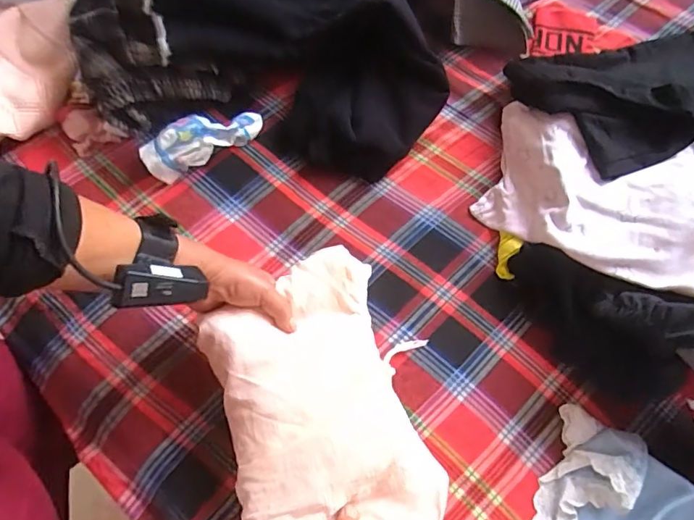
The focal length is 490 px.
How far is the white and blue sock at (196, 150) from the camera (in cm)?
61.8
